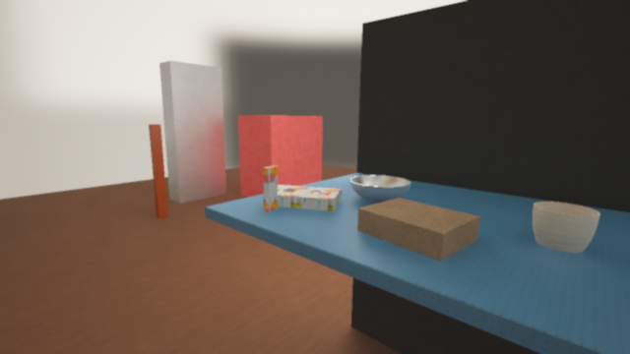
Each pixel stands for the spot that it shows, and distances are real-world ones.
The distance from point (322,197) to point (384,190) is 16.5 centimeters.
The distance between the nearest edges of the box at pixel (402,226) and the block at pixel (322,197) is 12.9 centimeters.
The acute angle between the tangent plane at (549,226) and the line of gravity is 7°.
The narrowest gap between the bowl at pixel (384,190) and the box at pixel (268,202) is 21.6 centimeters.
